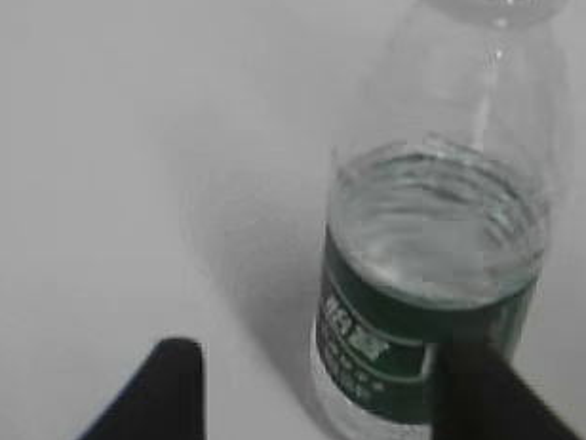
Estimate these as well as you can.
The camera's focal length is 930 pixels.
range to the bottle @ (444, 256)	0.23 meters
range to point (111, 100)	0.42 meters
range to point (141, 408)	0.10 meters
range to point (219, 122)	0.41 meters
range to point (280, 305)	0.34 meters
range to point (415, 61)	0.22 meters
